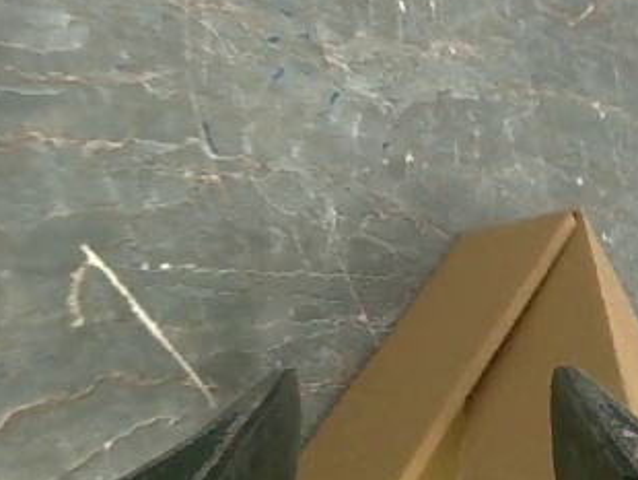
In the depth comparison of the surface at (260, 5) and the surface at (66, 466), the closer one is the surface at (66, 466).
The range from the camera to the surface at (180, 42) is 29cm.
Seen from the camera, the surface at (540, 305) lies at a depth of 31cm.
